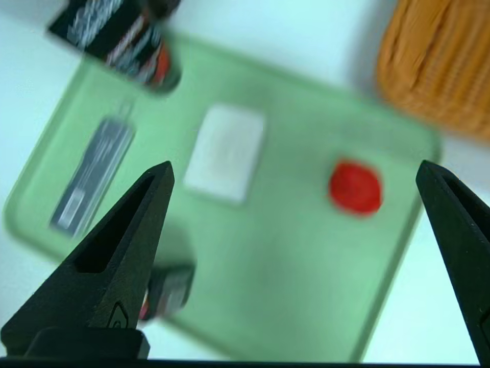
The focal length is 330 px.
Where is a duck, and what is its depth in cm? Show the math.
Location: (354, 187)
Edge pixels: (330, 178), (382, 198)
Size in pixels = √((382 − 330)² + (198 − 178)²) = 56 px
Real size ≈ 4.8 cm
Depth = focal length × real size / size in pixels = 330 × 4.8 / 56 = 28.3 cm
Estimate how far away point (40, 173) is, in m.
0.350
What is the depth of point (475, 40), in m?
0.308
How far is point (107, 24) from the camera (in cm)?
25.3
